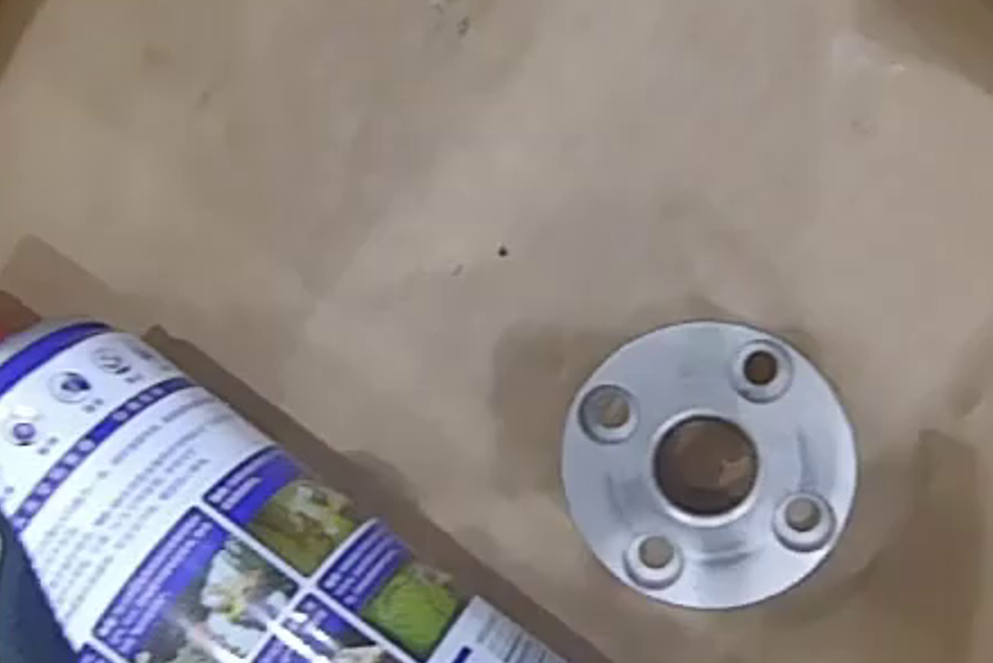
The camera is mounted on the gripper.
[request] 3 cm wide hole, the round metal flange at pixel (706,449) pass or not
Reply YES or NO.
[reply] NO
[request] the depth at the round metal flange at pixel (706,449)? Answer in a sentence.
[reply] The scene depth at the round metal flange at pixel (706,449) is 20.8 cm.
